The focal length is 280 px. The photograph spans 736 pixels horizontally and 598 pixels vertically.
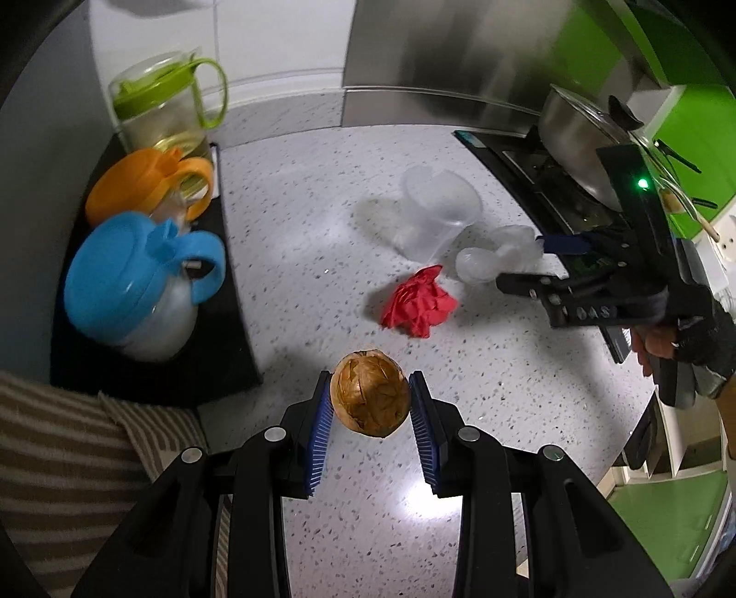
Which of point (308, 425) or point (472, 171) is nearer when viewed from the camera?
point (308, 425)

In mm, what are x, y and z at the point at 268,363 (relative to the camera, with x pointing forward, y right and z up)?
(191, -73, -36)

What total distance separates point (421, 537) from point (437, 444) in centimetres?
15.0

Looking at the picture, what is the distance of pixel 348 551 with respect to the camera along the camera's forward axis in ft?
0.465

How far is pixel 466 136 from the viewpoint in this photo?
0.372m

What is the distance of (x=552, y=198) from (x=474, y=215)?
0.849ft

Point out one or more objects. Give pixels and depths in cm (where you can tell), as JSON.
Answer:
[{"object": "green-lidded jug", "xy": [166, 111]}, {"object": "clear plastic cup", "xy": [437, 212]}, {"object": "speckled counter", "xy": [322, 193], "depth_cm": 26.9}, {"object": "brown crumpled ball", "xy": [370, 398], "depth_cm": 11.1}, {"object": "steel pan", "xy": [580, 138], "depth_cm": 22.5}, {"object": "crumpled clear plastic bag", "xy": [497, 253]}]

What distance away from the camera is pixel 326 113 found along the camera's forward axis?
0.304 metres

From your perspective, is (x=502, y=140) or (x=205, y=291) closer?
(x=205, y=291)

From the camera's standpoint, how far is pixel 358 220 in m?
0.260

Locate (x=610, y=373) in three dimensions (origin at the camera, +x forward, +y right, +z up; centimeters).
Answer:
(24.0, 28.4, -7.3)

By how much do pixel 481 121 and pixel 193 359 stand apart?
1.809 ft

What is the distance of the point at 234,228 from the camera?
0.770 ft

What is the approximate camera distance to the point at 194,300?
0.565 ft

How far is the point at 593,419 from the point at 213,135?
0.542 meters

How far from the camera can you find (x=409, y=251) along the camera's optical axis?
0.240m

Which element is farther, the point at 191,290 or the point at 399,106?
the point at 399,106

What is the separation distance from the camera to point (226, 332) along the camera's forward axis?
19.1cm
